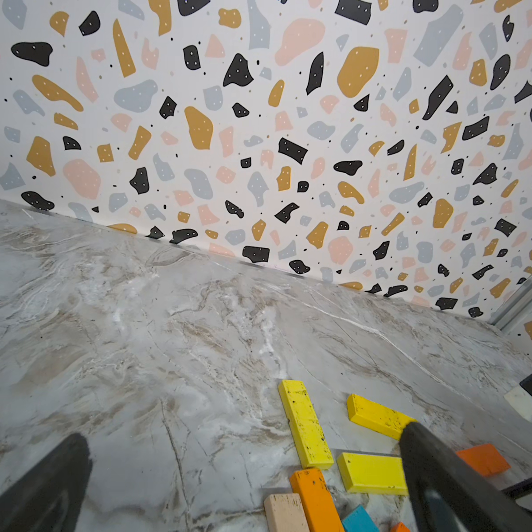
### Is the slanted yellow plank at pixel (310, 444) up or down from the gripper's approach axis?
Down.

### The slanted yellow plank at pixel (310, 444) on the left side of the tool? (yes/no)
No.

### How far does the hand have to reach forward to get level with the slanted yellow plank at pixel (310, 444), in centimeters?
13.4 cm.

